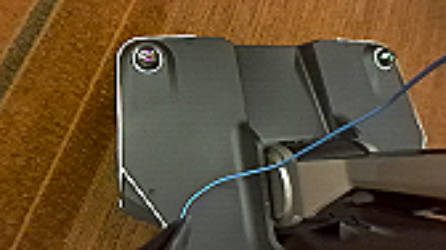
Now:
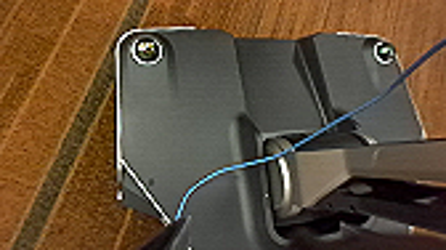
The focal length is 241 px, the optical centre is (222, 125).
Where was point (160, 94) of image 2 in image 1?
[161, 102]
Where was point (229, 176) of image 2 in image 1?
[231, 184]
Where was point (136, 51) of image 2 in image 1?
[137, 59]
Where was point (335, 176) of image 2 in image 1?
[337, 187]
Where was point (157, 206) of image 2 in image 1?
[157, 214]
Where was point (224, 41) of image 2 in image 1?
[224, 48]
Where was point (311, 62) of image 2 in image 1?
[311, 67]
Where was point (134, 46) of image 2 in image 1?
[134, 54]
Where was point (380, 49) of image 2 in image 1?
[381, 54]
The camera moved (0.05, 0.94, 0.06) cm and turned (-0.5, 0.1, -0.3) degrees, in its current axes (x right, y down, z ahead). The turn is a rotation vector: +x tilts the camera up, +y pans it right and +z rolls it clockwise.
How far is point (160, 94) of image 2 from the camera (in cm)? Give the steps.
Match in image 1: (161, 102)
Lens distortion: small
With the camera's turn undone = (161, 102) rotated by (0.5, -0.1, 0.3) degrees = (161, 100)
Disparity in y = 100 − 94 = 6 px, too small to triangulate
Depth ≈ 42.9 cm
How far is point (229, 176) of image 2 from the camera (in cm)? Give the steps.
Match in image 1: (231, 184)
Lens distortion: small
With the camera's turn undone = (231, 184) rotated by (0.5, -0.1, 0.3) degrees = (230, 182)
Disparity in y = 182 − 176 = 6 px, too small to triangulate
Depth ≈ 39.5 cm
